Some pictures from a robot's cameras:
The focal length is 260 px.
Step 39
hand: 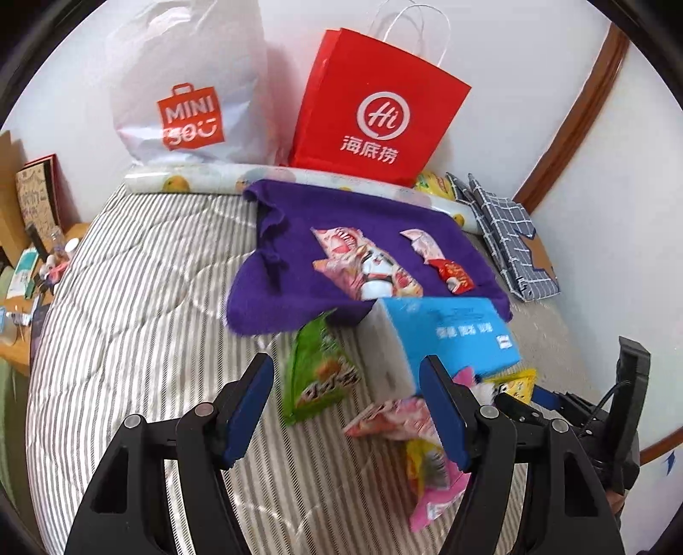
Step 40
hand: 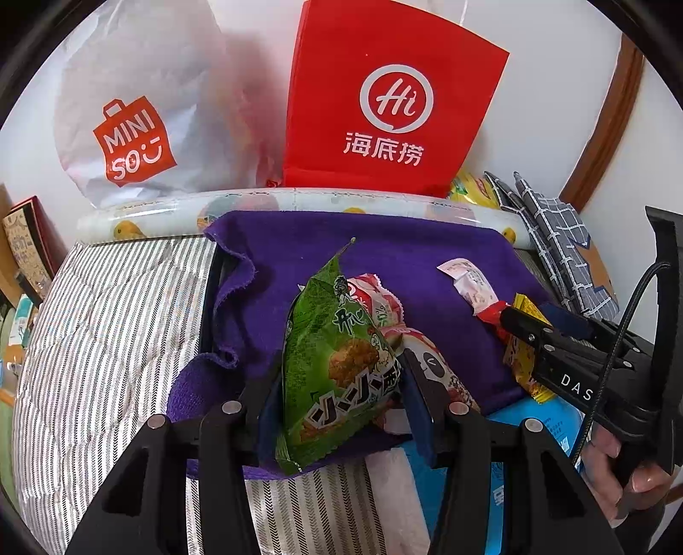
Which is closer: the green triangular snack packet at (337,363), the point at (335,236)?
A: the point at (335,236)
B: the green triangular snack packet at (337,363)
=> B
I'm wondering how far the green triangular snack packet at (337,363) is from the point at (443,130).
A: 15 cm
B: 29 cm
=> B
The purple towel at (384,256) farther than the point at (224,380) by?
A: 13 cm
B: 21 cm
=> A
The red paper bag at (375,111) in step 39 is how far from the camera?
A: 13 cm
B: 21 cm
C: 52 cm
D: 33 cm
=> D
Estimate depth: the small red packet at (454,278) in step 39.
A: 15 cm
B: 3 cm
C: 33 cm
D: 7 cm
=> C
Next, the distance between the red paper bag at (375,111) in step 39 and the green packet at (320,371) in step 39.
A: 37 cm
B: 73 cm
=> A
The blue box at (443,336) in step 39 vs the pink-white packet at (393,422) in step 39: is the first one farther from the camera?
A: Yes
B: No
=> A
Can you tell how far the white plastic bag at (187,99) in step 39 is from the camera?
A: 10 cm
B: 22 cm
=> B
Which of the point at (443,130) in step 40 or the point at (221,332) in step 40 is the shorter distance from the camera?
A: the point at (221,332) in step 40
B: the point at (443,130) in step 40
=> A
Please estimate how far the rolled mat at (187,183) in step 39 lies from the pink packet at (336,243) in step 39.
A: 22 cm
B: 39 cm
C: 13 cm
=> A
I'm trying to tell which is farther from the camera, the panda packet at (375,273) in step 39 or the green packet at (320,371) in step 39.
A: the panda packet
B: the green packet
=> A
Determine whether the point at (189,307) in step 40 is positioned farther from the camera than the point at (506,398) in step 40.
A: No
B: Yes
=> B
